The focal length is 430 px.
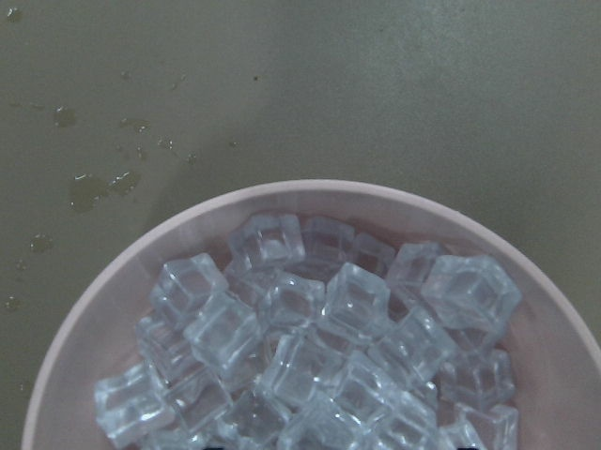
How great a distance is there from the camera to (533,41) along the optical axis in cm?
23.6

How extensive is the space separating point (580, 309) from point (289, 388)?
166mm

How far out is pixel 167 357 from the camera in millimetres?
179

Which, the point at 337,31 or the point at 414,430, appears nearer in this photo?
the point at 414,430

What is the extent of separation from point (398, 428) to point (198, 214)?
11.7 cm

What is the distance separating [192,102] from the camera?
0.244 meters

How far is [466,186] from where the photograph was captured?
0.772 ft

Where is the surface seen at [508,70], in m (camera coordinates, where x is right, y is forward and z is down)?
(0.113, 0.236, -0.083)

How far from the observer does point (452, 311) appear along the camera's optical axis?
0.165 metres

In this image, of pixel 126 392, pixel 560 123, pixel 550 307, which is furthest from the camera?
pixel 560 123

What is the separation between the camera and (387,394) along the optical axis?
176mm

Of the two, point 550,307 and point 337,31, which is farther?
point 337,31

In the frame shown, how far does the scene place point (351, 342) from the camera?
0.177m

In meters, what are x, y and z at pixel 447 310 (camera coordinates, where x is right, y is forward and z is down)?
(0.056, 0.165, 0.033)

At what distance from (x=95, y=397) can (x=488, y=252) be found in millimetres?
157

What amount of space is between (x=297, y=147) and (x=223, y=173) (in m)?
0.044

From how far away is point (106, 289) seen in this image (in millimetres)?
150

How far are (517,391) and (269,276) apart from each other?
114mm

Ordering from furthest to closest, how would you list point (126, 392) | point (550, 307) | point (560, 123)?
point (560, 123)
point (126, 392)
point (550, 307)

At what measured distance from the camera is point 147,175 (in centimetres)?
24.5

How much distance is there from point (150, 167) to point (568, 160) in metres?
0.229

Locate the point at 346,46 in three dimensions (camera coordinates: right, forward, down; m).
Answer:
(0.025, 0.241, -0.099)

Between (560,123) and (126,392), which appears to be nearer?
(126,392)
